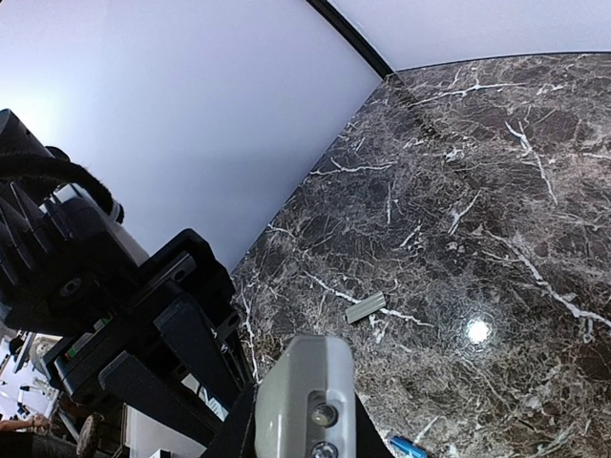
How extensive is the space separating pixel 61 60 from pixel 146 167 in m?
0.35

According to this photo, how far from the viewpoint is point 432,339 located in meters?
0.30

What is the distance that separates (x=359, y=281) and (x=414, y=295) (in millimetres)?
99

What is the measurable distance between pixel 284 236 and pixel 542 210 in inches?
19.93

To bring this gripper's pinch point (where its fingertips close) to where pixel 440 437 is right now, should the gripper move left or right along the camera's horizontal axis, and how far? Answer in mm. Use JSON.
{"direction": "right", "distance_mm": 129}

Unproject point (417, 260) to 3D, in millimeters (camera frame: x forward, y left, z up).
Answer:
(384, -149, -37)

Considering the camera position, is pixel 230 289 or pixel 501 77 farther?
pixel 501 77

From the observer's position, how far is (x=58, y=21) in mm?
520

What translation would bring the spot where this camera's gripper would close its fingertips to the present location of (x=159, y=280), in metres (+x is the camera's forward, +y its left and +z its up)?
(0.043, 0.061, 0.029)

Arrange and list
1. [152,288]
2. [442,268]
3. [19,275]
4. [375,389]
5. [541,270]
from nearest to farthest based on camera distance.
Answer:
[19,275]
[152,288]
[541,270]
[375,389]
[442,268]

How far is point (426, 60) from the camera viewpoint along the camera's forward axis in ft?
2.18

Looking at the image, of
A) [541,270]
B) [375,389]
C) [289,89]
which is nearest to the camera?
[541,270]

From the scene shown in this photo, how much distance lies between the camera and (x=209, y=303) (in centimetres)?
16.5

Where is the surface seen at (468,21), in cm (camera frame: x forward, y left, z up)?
(47.0, -32.3, 39.2)

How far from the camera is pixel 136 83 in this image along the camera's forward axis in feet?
2.08

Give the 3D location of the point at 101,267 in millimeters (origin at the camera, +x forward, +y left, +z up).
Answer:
(77, 52, -10)

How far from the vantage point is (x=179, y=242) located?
146 millimetres

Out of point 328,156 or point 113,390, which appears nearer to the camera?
point 113,390

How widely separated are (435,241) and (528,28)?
16.23 inches

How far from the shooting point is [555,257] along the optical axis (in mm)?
242

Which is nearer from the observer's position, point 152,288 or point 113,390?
point 113,390

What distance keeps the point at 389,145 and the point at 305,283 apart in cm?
29.8

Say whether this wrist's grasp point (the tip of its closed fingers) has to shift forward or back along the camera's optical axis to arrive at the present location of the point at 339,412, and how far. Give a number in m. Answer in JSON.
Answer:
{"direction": "back", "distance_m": 0.035}

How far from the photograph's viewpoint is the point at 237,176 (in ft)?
2.53

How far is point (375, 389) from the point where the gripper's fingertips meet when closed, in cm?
26.9

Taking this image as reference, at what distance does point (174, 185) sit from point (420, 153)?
541mm

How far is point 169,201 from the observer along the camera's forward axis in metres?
0.73
